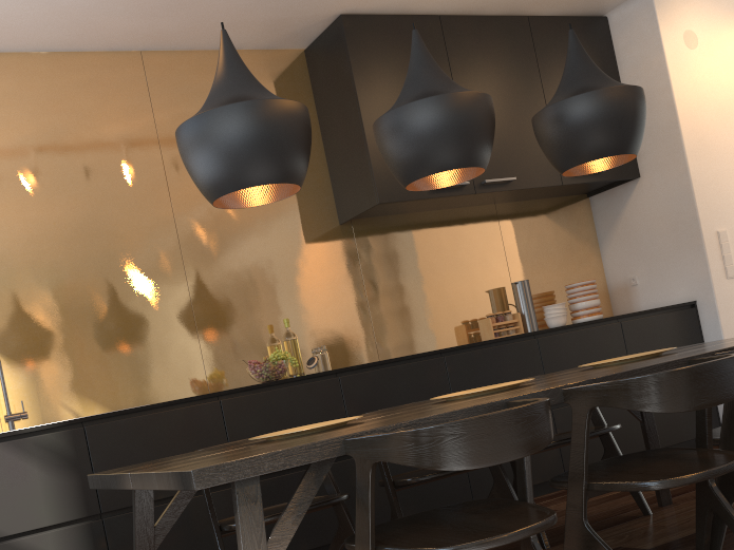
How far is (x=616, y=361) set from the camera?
3.33 meters

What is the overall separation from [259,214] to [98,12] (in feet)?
4.39

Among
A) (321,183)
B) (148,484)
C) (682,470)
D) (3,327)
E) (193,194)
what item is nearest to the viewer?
(148,484)

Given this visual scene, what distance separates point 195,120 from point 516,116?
3.33 metres

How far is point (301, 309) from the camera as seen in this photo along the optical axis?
531 centimetres

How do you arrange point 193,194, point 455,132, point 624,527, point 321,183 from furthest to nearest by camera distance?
point 321,183
point 193,194
point 624,527
point 455,132

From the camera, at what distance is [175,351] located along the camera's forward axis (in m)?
4.90

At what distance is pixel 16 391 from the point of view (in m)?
4.47

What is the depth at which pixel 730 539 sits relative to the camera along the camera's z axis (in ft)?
10.6

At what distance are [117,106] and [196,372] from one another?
1.47 m

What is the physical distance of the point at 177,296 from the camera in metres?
4.97

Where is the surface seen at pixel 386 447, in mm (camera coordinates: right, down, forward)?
(44, 391, 2098)

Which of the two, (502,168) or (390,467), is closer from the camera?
(390,467)

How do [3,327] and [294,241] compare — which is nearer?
[3,327]

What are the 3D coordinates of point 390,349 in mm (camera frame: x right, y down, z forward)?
(137, 446, 5535)

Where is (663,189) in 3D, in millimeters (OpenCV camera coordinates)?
(1838, -520, 5968)

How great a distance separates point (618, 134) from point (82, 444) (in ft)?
8.10

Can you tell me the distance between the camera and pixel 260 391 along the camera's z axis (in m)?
4.36

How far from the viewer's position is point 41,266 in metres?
4.66

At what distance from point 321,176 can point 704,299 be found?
244 centimetres

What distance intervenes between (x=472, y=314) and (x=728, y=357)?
11.2ft

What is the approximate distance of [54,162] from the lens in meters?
4.80

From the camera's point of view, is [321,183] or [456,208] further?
[456,208]
